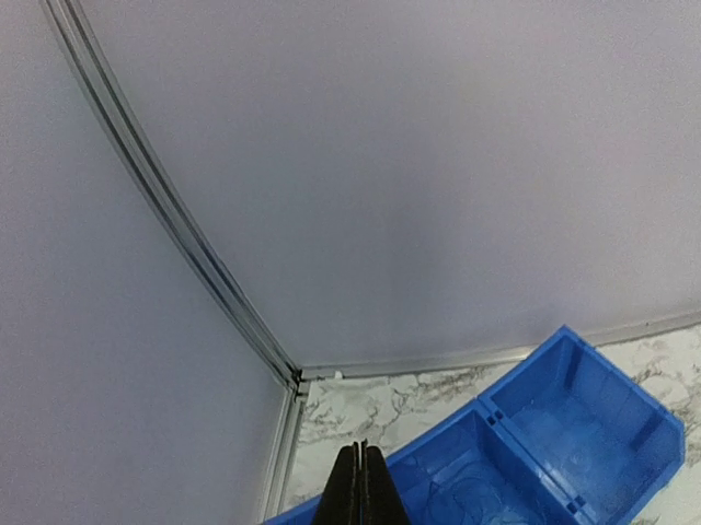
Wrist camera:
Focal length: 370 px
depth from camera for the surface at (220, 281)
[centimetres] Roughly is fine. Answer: 51 centimetres
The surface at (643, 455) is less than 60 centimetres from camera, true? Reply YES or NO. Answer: YES
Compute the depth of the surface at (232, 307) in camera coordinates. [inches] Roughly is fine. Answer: 21 inches
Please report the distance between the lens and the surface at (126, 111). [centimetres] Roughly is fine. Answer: 35 centimetres
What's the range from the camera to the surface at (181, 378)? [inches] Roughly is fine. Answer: 17 inches
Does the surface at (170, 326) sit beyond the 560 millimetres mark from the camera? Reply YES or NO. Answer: NO
